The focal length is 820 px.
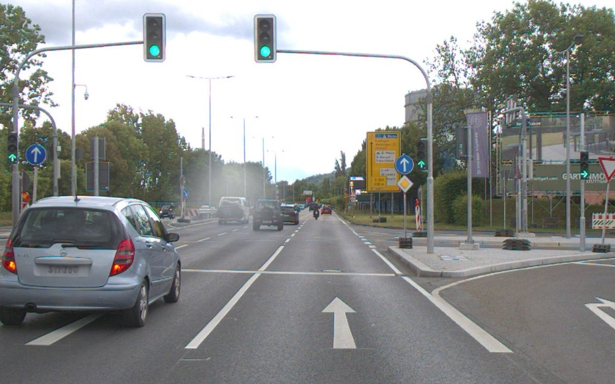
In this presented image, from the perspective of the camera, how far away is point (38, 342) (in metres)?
9.16

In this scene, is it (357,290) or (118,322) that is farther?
(357,290)

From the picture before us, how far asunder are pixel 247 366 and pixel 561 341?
153 inches

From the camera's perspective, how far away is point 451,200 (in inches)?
2172

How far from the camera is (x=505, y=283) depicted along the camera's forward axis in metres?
16.6

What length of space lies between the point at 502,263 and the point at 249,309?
10042mm

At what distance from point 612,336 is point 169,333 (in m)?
5.41

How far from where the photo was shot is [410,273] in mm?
18956

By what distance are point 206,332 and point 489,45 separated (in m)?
52.1

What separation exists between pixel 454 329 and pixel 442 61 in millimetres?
60735

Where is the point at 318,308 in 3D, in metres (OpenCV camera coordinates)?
(0.17, 1.68, 12.40)

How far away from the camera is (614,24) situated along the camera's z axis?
192 feet

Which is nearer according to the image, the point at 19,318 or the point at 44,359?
the point at 44,359

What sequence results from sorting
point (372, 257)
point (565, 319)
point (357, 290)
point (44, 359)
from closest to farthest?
point (44, 359)
point (565, 319)
point (357, 290)
point (372, 257)

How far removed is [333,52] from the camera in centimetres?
2440

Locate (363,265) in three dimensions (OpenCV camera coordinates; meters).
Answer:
(1.46, 1.82, 21.26)

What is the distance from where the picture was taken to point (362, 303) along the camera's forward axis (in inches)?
507

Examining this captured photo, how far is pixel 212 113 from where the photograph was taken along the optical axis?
227 feet

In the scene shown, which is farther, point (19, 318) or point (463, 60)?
point (463, 60)

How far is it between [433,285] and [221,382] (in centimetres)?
946

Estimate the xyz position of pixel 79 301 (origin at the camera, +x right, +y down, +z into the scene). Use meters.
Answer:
(-2.51, 1.15, 9.14)

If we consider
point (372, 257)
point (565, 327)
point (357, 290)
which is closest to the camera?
point (565, 327)

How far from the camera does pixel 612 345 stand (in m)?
9.15
